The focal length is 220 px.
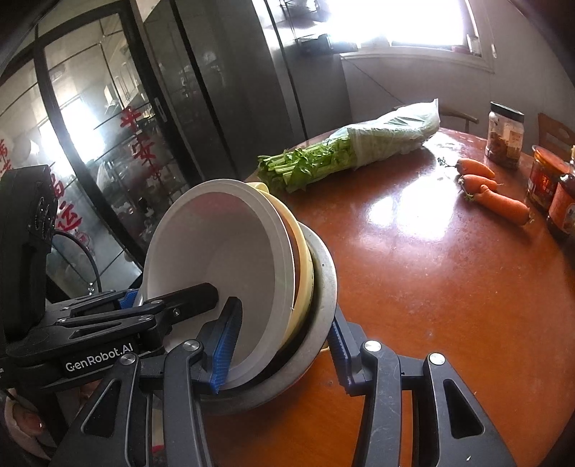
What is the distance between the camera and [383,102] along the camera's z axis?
1.016 m

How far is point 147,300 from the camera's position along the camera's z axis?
12.0 centimetres

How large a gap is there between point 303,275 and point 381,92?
139.4cm

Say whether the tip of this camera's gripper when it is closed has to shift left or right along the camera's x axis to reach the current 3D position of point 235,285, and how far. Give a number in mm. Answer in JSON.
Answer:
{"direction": "left", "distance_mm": 32}

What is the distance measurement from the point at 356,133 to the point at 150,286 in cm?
34.2

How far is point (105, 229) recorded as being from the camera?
1.252 meters

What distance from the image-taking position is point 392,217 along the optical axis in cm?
26.6

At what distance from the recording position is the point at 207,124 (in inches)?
42.94

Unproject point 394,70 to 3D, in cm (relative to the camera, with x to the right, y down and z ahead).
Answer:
(62.1, -98.8, 83.9)

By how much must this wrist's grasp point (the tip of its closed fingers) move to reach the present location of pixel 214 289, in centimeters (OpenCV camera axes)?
(-4.9, -0.7, 1.5)

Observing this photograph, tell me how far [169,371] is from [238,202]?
0.088 metres

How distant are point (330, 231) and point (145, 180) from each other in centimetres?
153.7

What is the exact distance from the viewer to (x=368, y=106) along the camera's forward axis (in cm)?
109.1

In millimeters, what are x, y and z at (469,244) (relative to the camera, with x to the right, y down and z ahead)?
(226, -2, 201)

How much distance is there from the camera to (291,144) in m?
0.877

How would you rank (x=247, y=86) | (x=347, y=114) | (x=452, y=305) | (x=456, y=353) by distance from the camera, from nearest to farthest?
(x=456, y=353) < (x=452, y=305) < (x=247, y=86) < (x=347, y=114)

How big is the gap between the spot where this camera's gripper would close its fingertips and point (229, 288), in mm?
39

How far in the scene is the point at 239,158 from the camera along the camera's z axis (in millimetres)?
1149

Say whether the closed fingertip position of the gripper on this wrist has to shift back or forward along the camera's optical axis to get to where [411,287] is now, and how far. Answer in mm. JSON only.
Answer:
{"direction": "forward", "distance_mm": 62}

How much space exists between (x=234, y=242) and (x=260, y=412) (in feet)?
0.465

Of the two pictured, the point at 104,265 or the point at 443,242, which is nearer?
the point at 443,242

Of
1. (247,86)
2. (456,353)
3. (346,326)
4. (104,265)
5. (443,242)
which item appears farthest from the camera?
(104,265)

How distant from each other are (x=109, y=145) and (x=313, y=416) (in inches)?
65.03

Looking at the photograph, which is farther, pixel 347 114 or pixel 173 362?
pixel 347 114

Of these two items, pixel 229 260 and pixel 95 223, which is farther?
pixel 95 223

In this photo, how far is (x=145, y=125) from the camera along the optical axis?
3.782ft

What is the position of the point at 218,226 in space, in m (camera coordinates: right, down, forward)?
(-0.043, -0.012, 0.140)
